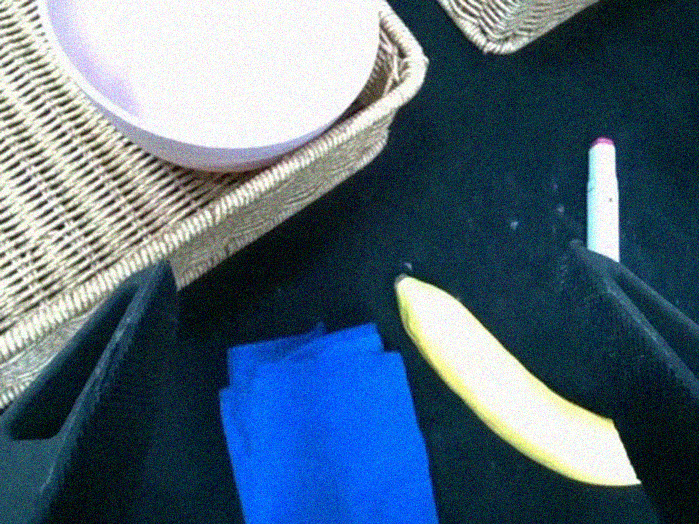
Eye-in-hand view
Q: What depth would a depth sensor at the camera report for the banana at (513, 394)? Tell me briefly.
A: 26.6 cm from the camera.
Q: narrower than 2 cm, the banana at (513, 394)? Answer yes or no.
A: No
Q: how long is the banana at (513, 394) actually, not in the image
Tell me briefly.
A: My estimate is 15.1 cm.
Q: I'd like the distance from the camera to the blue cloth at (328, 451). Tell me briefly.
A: 23.3 cm from the camera.
